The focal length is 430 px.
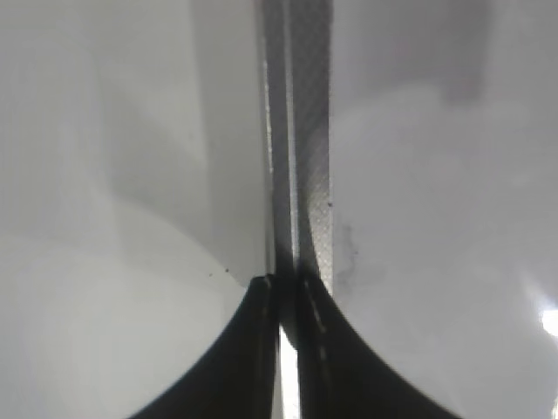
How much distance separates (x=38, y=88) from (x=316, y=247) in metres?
0.081

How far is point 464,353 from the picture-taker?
0.141 metres

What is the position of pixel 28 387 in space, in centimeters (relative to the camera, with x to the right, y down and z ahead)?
(-7.6, 5.8, 13.1)

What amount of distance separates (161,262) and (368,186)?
6.2 cm

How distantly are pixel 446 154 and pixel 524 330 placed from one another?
69mm

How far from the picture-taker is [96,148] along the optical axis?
0.110 meters

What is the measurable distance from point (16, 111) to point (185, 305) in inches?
2.66

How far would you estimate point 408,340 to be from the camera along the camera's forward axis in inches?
5.38

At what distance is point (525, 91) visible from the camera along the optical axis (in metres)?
0.115

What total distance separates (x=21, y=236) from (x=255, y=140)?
0.223ft

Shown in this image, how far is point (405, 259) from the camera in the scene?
0.417ft

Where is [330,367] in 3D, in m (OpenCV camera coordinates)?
(0.009, 0.030, 0.075)

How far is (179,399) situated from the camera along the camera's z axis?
0.065 m

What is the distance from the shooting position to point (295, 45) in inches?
3.99

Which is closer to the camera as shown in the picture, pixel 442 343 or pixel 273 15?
pixel 273 15

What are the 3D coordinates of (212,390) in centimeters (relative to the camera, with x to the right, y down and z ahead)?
(-1.0, 3.1, 6.8)

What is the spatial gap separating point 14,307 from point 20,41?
0.073 m

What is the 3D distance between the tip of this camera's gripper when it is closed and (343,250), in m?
0.025

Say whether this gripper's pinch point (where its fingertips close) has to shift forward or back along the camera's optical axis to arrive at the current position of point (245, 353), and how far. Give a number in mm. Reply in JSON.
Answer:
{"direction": "back", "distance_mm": 40}

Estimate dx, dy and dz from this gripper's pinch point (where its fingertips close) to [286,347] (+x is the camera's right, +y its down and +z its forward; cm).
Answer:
(0.0, 1.1, 1.2)

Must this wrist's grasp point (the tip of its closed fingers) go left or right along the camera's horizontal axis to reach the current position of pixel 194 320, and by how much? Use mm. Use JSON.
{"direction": "left", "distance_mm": 28}

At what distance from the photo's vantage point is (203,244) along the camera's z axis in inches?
4.79

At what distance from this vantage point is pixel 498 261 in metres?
0.131
